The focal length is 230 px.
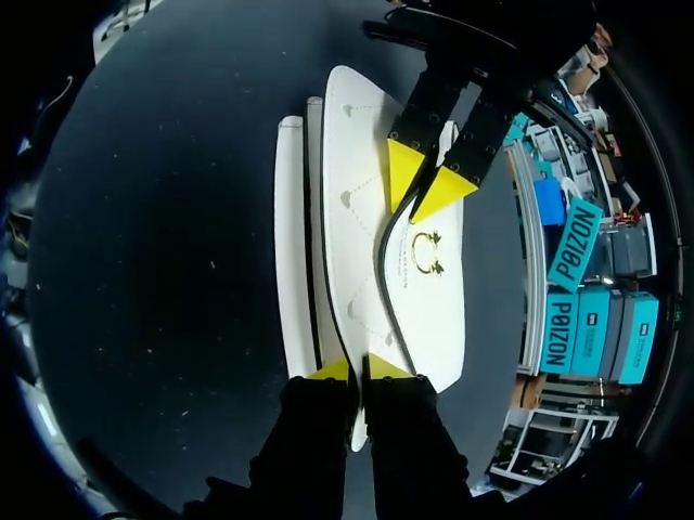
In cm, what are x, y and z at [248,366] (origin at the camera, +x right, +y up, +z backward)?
(-6.2, -5.5, -11.0)

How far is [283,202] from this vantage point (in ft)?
0.42

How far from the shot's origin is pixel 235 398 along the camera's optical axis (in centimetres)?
10.3

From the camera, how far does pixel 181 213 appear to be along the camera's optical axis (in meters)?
0.09

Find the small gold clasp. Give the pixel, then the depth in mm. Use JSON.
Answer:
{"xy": [425, 251], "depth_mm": 140}

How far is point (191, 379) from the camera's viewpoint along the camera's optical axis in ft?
0.29

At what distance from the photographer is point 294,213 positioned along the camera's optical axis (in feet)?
0.42

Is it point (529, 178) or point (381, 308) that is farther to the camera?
point (529, 178)

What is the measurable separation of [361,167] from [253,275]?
81 mm

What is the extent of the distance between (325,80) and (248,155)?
0.349 ft

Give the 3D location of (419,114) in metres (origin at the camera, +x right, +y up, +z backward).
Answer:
(0.030, 0.078, -0.094)

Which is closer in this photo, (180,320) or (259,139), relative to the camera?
(180,320)

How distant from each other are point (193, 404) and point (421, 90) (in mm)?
211

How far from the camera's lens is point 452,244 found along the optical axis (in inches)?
6.37

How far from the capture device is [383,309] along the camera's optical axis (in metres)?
0.12

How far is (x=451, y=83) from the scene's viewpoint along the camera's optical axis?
0.269 feet

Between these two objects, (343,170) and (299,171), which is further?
(299,171)

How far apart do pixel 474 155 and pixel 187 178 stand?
15.2cm
